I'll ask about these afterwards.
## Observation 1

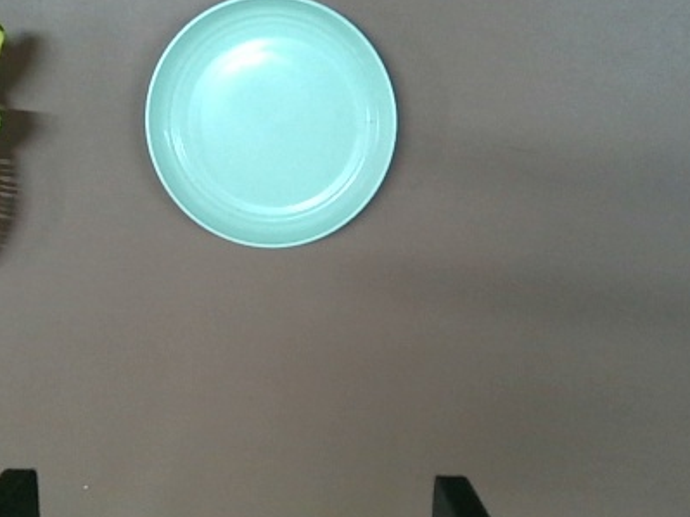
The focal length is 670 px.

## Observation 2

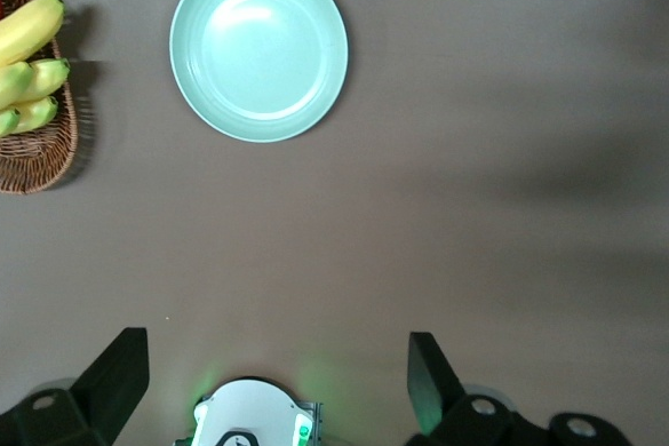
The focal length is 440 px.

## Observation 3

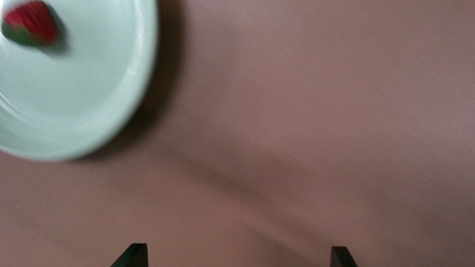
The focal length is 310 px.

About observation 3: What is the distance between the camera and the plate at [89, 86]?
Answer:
about 23.2 cm
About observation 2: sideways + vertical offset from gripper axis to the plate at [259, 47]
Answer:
left by 4.5 cm, then up by 19.3 cm
